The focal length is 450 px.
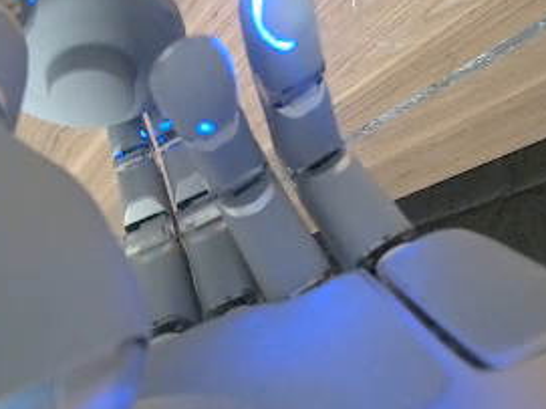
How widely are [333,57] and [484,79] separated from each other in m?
0.169

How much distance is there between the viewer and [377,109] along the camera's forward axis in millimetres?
469

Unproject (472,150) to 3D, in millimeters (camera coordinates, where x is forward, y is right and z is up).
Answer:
(613, 253, 65)

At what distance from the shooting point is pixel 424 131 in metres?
0.537

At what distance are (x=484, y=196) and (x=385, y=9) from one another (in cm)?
41.2

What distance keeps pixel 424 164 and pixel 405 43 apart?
278 mm

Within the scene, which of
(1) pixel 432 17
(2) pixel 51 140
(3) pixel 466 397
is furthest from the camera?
(2) pixel 51 140

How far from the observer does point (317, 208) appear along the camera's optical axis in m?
0.113

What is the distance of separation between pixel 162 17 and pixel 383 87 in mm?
334

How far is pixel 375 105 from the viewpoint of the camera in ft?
1.511

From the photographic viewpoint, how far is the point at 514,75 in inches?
17.90

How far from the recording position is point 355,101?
44.6cm

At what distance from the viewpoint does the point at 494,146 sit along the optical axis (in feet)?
2.009

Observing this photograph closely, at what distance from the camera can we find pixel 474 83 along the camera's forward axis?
0.456 m

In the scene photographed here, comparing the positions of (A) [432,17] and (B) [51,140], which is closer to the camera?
(A) [432,17]

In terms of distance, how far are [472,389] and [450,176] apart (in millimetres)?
671

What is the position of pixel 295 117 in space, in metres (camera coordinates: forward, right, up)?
(0.108, 0.005, 0.019)

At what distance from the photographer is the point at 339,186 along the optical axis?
0.110 m

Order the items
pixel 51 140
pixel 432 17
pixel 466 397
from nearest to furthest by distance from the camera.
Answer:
1. pixel 466 397
2. pixel 432 17
3. pixel 51 140

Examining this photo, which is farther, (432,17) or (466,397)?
(432,17)

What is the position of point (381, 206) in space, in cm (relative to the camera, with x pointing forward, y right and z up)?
(10.6, 2.4, 0.0)

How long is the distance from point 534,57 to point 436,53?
10.2 centimetres
